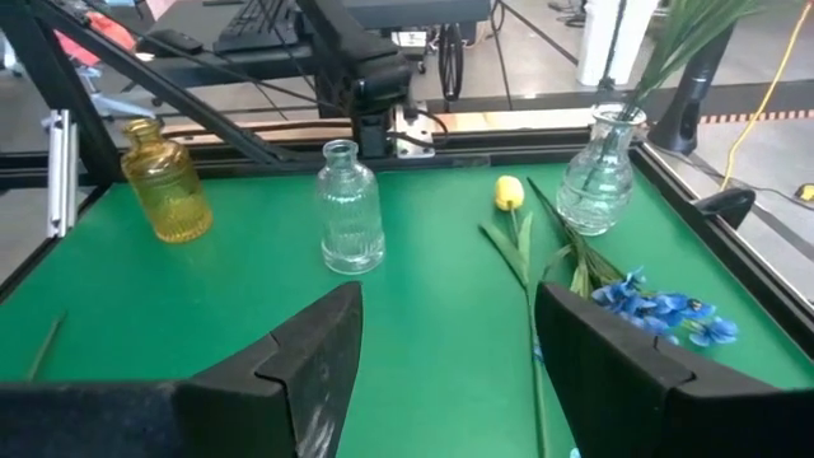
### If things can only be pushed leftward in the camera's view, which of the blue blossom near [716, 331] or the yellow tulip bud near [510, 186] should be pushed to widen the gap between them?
the yellow tulip bud

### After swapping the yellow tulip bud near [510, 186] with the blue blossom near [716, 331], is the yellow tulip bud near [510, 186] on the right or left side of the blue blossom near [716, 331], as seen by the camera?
right

